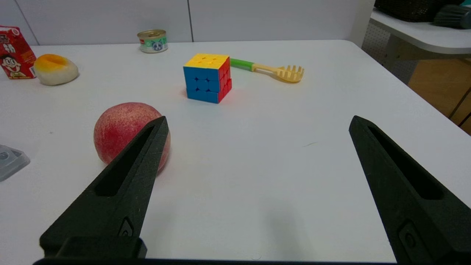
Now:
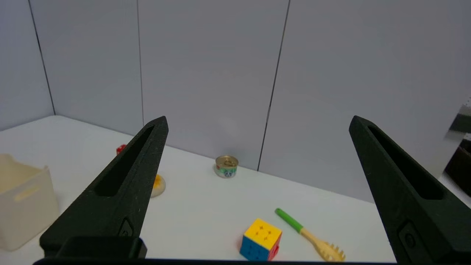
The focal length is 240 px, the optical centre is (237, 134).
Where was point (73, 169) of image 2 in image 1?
out of view
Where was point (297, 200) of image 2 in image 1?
[243, 52]
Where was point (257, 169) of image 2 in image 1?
[191, 39]
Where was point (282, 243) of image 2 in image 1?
[235, 81]
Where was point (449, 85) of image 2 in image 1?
out of view
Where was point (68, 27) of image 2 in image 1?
out of view
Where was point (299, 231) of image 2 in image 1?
[251, 68]
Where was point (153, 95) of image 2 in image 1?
out of view
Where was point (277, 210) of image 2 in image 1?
hidden
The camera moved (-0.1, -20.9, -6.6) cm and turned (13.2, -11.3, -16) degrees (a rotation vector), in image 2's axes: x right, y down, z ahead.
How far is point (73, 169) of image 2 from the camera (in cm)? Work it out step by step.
In image 1: out of view, so can't triangulate
Depth ≈ 62.3 cm
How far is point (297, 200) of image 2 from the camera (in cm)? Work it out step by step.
In image 1: (243, 52)
Lens distortion: small
Corrected for the turn = (243, 52) rotated by (-13.2, 11.3, 16) degrees = (304, 119)
Disparity in y = 119 − 200 = -81 px
Pixels from centre = 119 − 134 = -15 px
Depth = (focal length × move down − pixels from centre × move ahead) ÷ disparity = (240 × (-20.9) − (-15) × (-6.6)) ÷ (-81) = (-5016 − 99) ÷ (-81) = -5115 ÷ (-81) = 63.1 cm
